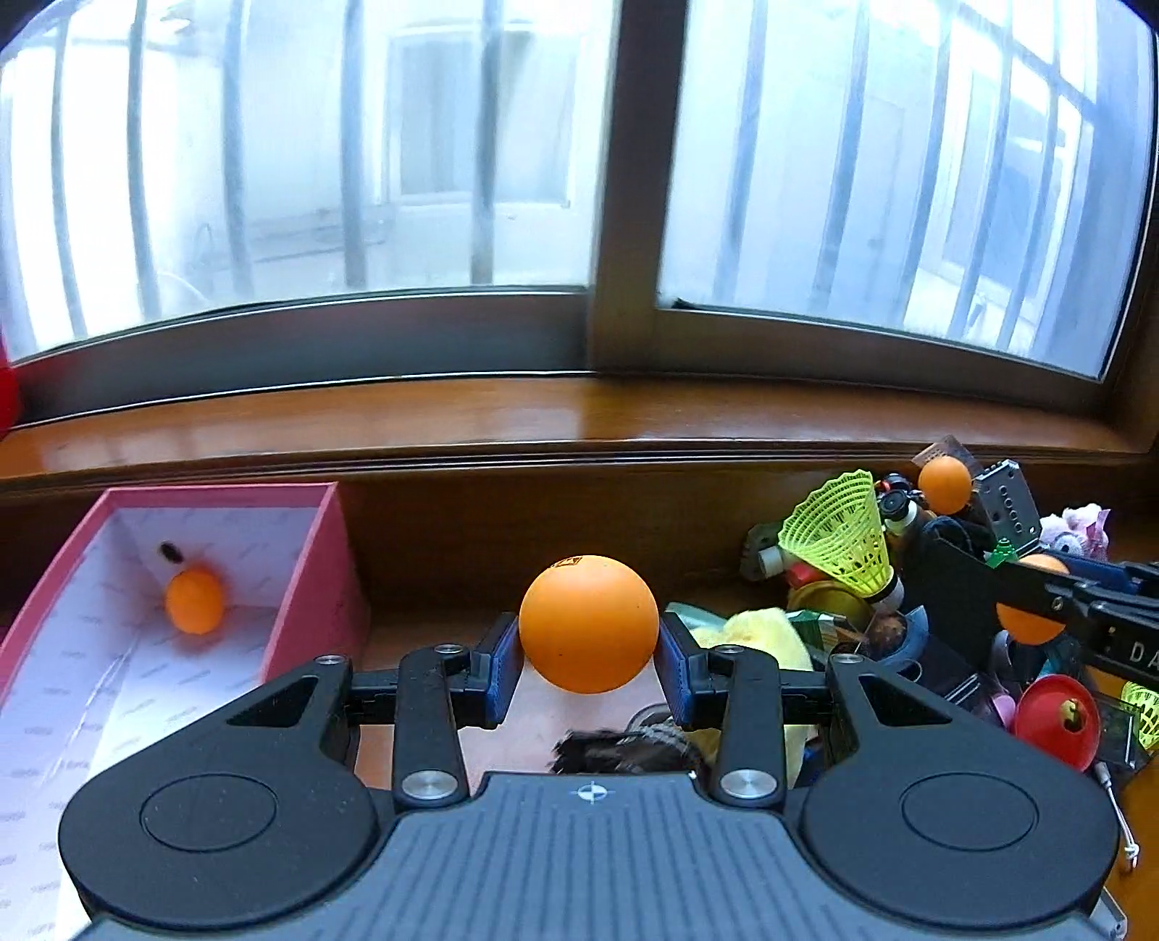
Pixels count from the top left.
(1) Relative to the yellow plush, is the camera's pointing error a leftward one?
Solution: Yes
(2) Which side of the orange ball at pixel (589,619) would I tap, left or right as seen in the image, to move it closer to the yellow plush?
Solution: Left
